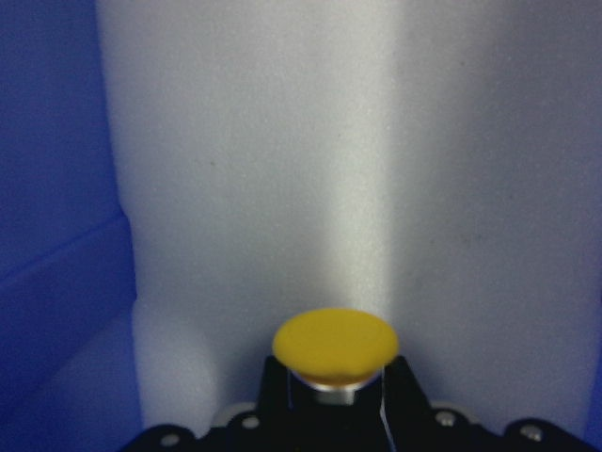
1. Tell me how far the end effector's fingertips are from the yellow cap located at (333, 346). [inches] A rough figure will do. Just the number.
1
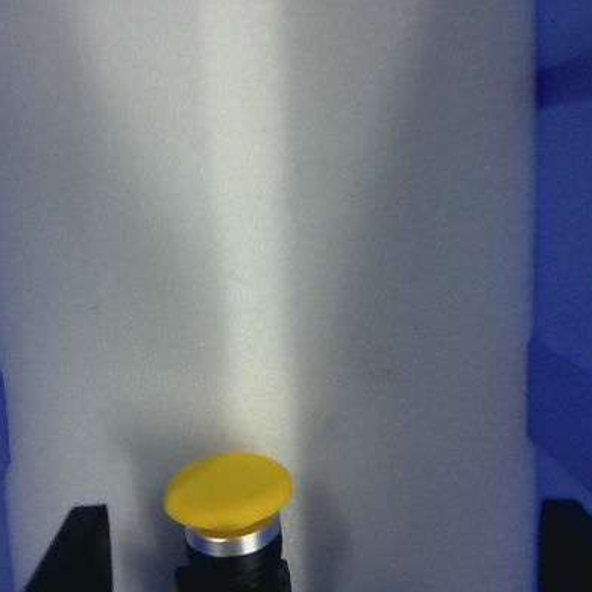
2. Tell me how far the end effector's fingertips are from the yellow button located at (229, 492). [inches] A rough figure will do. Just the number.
2
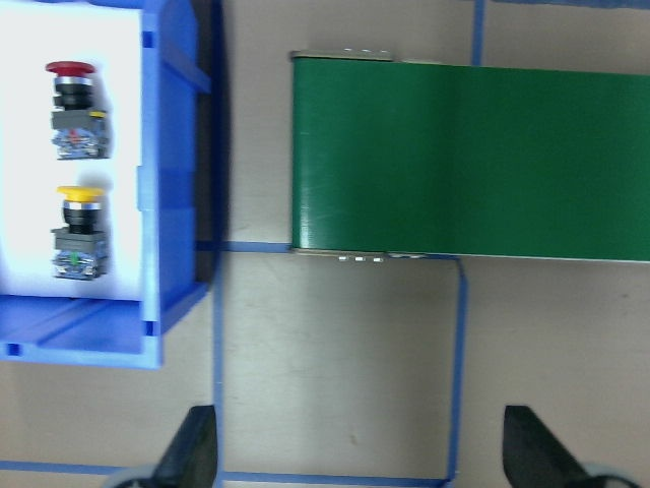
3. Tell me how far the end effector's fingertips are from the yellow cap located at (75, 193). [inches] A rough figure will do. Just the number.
13
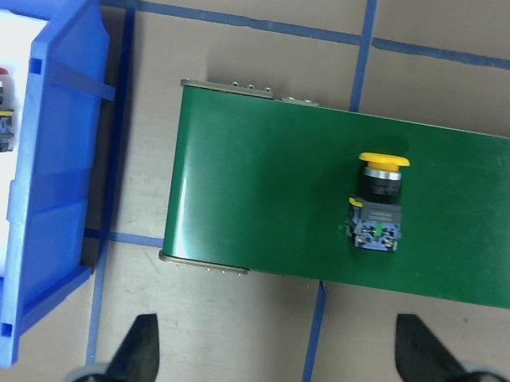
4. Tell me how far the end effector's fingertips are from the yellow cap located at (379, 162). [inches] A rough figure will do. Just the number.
8
